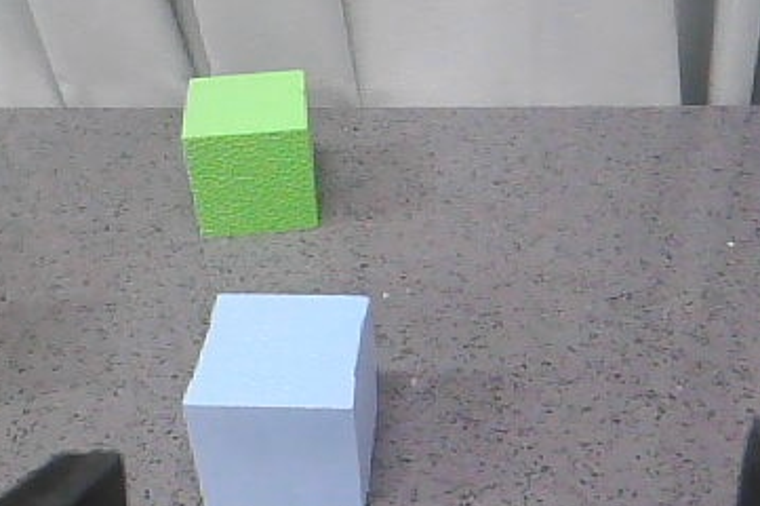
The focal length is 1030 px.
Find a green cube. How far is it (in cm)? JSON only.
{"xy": [247, 121], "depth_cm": 50.8}
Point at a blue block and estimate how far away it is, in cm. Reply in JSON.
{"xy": [281, 399], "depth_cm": 35.5}
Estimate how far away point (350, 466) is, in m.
0.371
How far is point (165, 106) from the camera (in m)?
0.648
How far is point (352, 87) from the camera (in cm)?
63.3
